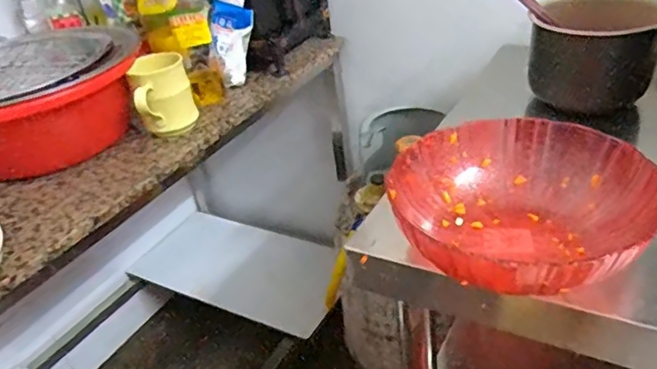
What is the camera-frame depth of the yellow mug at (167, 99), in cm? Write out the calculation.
Edges: (150, 53), (174, 135)
True size across the view ≈ 12.6 cm
Size in pixels = sqrt((174 - 150)^2 + (135 - 53)^2) = 85 px
Focal length ≈ 530 px
Depth = focal length * true size / size in pixels = 530 * 12.6 / 85 = 78.6 cm
